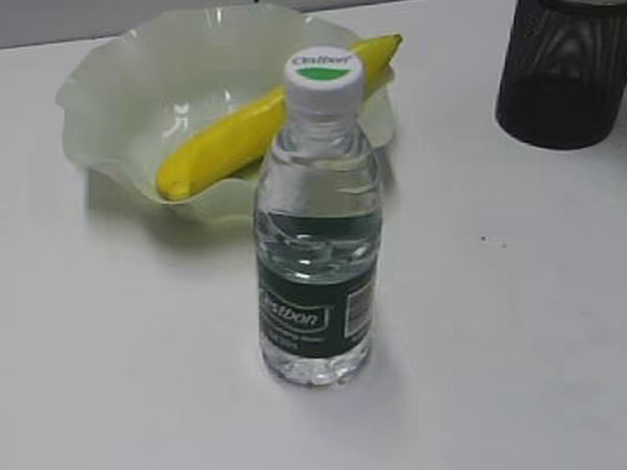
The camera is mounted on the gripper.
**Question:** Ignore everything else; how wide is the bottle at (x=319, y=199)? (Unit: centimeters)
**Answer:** 5.5

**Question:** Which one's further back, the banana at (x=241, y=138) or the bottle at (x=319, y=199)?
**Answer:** banana

